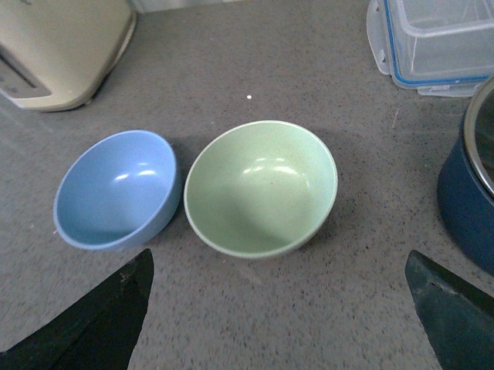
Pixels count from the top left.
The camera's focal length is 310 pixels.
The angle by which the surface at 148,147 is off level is 68°.
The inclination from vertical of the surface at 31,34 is 0°.
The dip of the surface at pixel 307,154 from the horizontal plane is 73°.
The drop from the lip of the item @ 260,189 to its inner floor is 54 mm.
